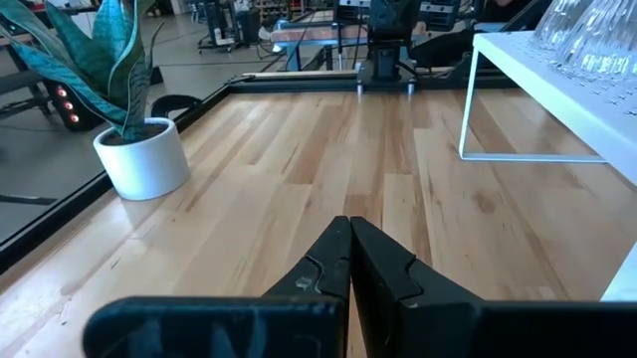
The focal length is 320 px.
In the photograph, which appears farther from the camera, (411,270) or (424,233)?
(424,233)

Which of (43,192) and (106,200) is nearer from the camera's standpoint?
(106,200)

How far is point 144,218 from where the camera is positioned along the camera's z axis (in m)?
0.38

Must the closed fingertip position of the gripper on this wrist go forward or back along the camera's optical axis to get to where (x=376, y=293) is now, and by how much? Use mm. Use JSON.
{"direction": "back", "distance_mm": 38}

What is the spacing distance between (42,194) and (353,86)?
99.37 inches

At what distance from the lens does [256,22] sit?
4203 mm

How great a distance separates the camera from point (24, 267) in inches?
12.79

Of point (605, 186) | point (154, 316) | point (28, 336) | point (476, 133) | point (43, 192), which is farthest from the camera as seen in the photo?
point (43, 192)

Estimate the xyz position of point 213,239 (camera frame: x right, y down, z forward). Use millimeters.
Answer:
(-113, 61, 339)

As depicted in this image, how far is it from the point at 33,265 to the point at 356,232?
1.279 ft

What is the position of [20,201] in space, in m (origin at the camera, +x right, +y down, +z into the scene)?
(-2.015, 0.134, 2.139)

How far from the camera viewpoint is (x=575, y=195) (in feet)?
1.14

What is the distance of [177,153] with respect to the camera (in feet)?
1.40

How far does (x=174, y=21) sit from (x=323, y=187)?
18.087 ft

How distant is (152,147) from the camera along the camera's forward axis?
0.39m

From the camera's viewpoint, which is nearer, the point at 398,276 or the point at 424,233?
the point at 398,276

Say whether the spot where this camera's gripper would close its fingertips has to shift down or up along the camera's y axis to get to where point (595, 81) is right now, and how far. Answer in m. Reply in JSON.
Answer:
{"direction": "up", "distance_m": 0.080}

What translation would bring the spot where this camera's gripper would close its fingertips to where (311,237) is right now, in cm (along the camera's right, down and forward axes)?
(-2.0, 3.8, 21.9)

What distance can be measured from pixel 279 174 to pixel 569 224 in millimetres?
332

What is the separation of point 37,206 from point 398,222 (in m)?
2.62

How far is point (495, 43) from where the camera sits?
0.994 feet

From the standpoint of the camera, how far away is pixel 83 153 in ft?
9.00

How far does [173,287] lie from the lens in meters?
0.29

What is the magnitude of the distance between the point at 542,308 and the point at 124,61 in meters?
0.41

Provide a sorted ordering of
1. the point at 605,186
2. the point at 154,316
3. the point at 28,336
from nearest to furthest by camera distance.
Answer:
1. the point at 154,316
2. the point at 28,336
3. the point at 605,186

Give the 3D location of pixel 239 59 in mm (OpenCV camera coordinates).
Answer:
(-1086, -1637, 4293)

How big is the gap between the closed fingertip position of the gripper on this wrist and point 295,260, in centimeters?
20.6
